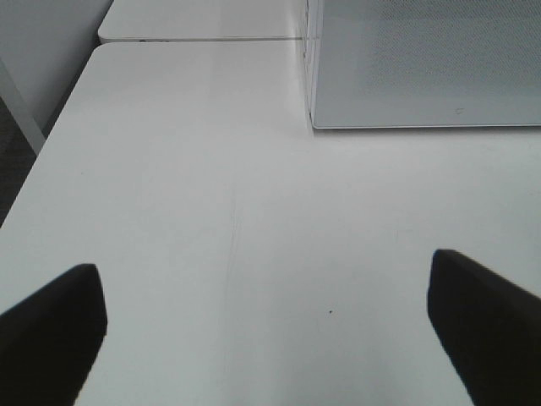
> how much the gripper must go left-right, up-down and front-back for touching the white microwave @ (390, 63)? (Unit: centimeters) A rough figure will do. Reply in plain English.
14 cm to the right, 3 cm up and 38 cm forward in the gripper frame.
